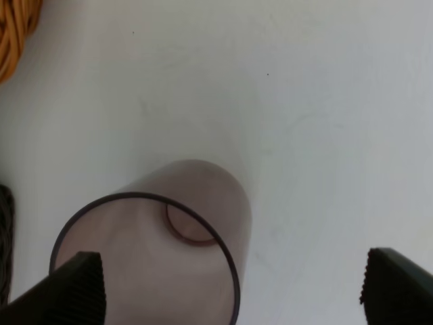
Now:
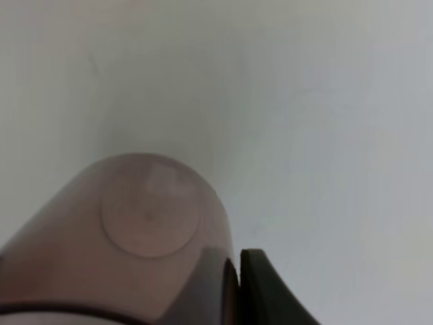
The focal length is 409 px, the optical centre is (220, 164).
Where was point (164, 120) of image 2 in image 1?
[201, 149]
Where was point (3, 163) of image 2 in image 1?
[81, 191]
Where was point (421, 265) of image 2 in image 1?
[418, 254]
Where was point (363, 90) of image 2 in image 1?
[351, 116]
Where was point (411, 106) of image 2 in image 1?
[391, 125]
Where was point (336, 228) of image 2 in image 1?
[343, 227]
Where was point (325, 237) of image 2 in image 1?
[335, 235]
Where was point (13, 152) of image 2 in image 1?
[89, 182]
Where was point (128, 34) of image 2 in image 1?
[172, 89]
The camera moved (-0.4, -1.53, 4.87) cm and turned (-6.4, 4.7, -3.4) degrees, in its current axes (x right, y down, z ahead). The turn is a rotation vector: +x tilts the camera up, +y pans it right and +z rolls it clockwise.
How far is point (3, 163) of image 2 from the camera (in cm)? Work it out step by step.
Same point in image 1: (81, 191)
Lens distortion: small
Without the rotation = (81, 191) rotated by (6.4, -4.7, 3.4) degrees = (42, 136)
Shift in x = 42 - 3 = 39 px
Pixels from centre = 42 - 220 = -178 px
Depth = (focal length × move right - pixels from centre × move ahead) / shift = (409 × (-0.4) - (-178) × 4.87) / 39 = (-163.6 - (-866.86)) / 39 = 703.26 / 39 = 18.0 cm
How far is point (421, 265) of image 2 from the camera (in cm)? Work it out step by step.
Same point in image 1: (418, 254)
Lens distortion: small
Without the rotation = (418, 254) rotated by (6.4, -4.7, 3.4) degrees = (371, 215)
Shift in x = 371 - 421 = -50 px
Pixels from centre = 371 - 220 = 151 px
Depth = (focal length × move right - pixels from centre × move ahead) / shift = (409 × (-0.4) - 151 × 4.87) / (-50) = (-163.6 - 735.37) / (-50) = -898.97 / (-50) = 18.0 cm
